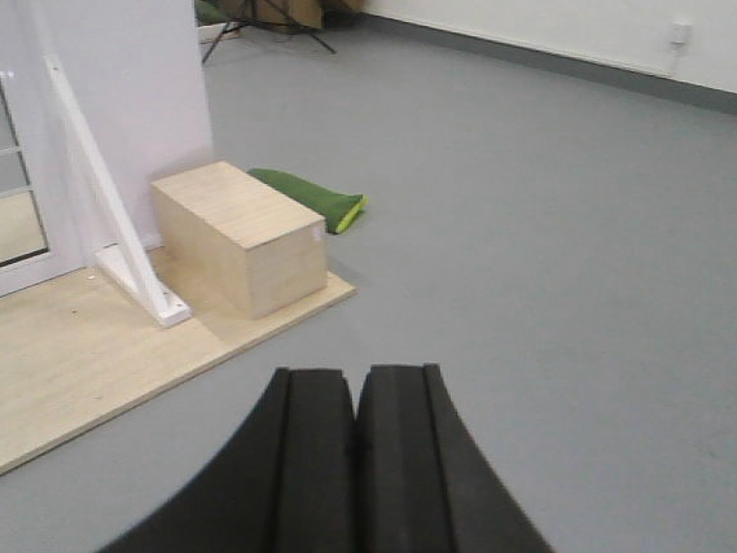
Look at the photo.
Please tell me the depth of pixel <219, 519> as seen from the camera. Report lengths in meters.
0.09 meters or so.
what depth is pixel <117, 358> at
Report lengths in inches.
Roughly 56 inches from the viewpoint.
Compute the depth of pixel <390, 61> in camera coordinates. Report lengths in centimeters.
I'd say 356 centimeters.
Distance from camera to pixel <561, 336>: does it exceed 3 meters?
Nope.
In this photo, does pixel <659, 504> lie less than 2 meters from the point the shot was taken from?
Yep.
